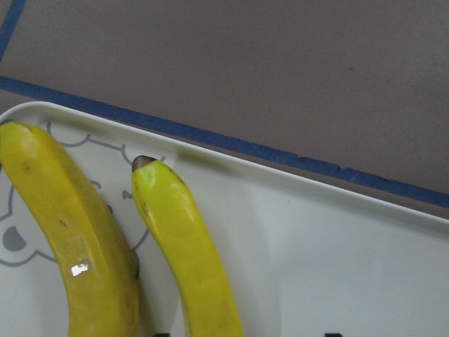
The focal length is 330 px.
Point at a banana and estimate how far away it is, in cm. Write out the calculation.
Pixel: (165, 205)
Edges: (165, 256), (210, 238)
Span in the image = √((210 − 165)² + (256 − 238)²) = 48 px
Real span ≈ 2.7 cm
Depth = focal length × real span / span in the image = 330 × 2.7 / 48 = 18.6 cm
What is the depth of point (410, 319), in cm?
21.8
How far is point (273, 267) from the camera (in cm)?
22.0
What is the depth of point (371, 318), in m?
0.22
